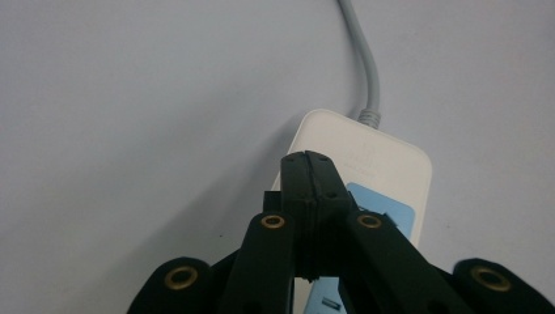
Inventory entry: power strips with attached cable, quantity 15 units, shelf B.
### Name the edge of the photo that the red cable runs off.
The cable is grey, not red; it runs off the top edge.

### How far away from the viewer does the surface at 166,241 sit?
0.144 meters

### Is the gap between the camera and the spot at 385,162 smaller than 0.2 meters?
Yes

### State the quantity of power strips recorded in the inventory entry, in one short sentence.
The entry records 15 units.

### Compute the depth difference, the surface at 46,155 minus the surface at 367,216.
0.079 meters

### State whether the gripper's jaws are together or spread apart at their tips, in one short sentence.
The gripper's jaw tips are together.

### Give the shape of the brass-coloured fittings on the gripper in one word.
Round

### Tell me how far into the scene the surface at 354,233 sits, measured from the camera.
0.068 meters

